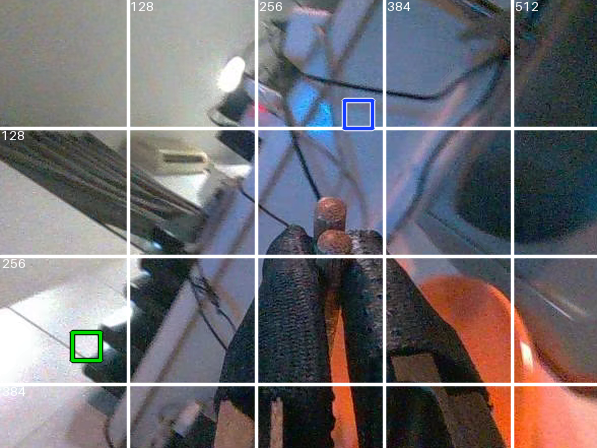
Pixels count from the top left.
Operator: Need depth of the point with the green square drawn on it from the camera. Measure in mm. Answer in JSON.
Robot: {"estimate_mm": 930}
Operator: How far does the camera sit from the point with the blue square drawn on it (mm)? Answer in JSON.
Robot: {"estimate_mm": 594}
